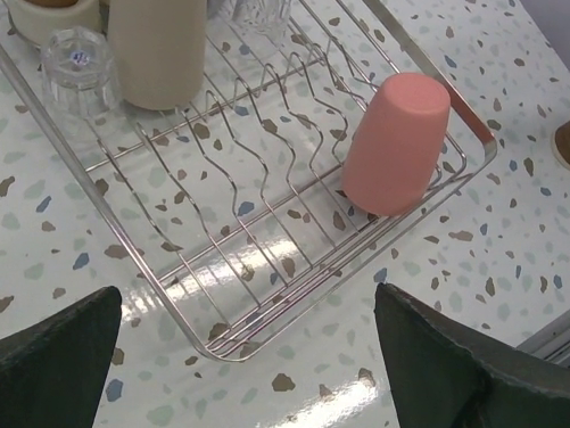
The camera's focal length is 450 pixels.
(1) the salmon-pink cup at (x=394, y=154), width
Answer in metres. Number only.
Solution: 0.067
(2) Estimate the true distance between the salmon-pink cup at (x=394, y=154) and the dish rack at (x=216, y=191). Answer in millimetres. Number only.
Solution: 164
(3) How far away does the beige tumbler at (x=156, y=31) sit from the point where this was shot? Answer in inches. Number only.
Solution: 12.6
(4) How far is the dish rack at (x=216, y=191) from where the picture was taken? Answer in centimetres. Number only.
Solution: 41.3
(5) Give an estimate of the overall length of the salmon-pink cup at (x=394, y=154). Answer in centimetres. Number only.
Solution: 12.1
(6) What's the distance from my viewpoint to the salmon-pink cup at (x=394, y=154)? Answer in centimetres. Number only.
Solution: 34.4
